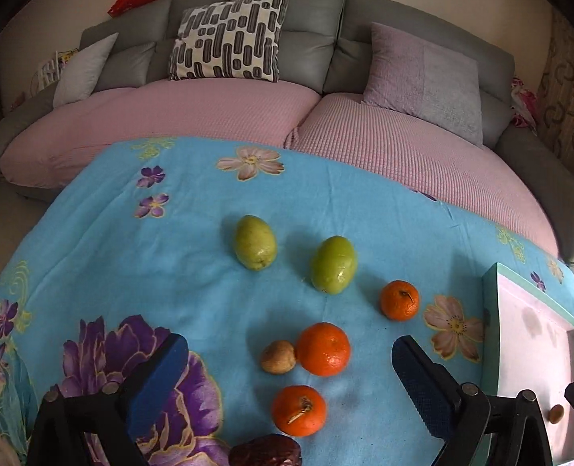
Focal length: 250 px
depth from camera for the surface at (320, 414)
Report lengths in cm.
I'd estimate 11.9 centimetres.
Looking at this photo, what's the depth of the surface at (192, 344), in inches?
It's about 6.3 inches away.
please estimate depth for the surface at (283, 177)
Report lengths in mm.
302 millimetres.
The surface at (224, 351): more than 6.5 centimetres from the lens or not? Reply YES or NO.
YES
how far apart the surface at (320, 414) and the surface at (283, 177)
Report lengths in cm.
~25.7 centimetres
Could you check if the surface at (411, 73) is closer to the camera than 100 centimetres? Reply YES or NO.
YES
